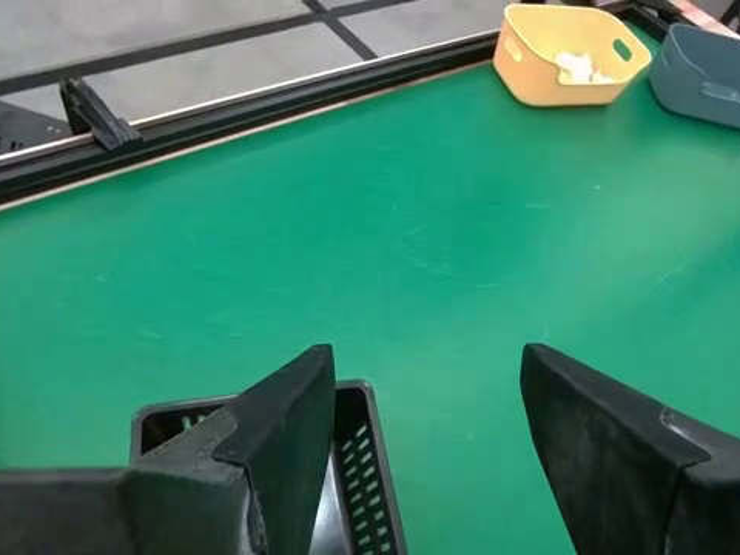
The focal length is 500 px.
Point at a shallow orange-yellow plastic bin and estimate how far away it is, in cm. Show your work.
Location: (543, 30)
Edges: (495, 55), (651, 55)
Apparent size = 651 - 495 = 156 px
Real size ≈ 17.5 cm
Distance = focal length · real size / apparent size = 500 · 17.5 / 156 = 56.1 cm
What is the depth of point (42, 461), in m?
0.260
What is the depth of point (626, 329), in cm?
39.6
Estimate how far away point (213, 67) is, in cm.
174.2
